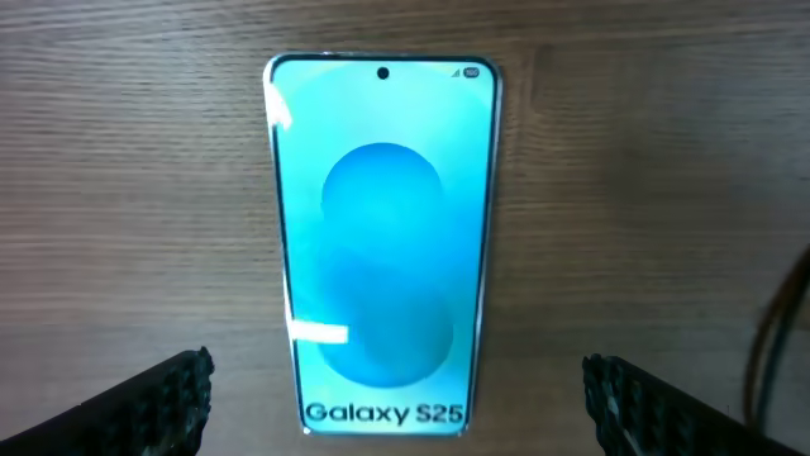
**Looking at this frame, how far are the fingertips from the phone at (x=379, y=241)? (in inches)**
Something like 2.1 in.

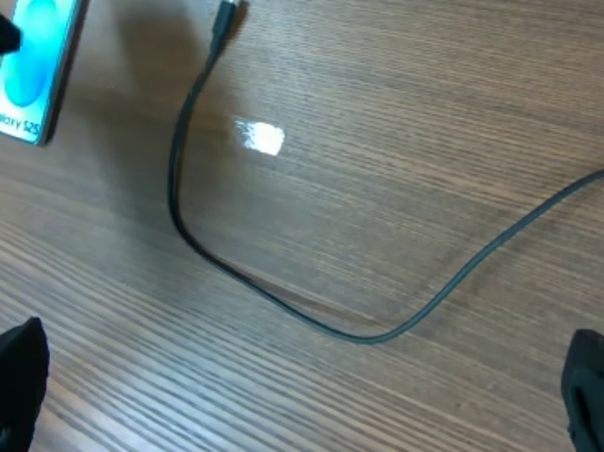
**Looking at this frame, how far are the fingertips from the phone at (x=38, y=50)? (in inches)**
Something like 16.4 in.

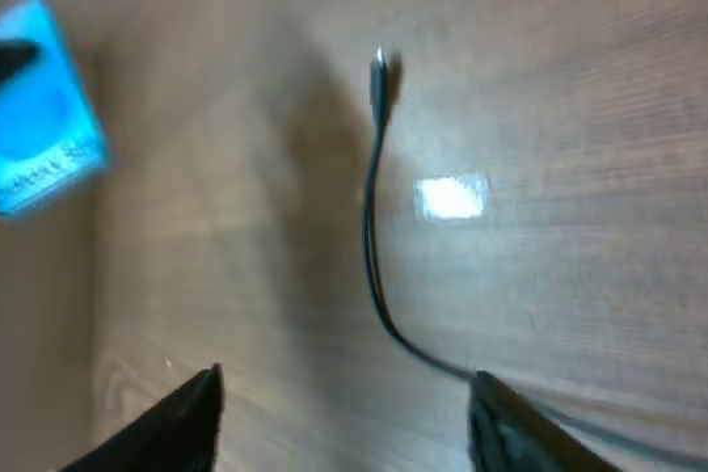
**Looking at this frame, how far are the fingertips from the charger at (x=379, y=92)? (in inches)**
Something like 7.9 in.

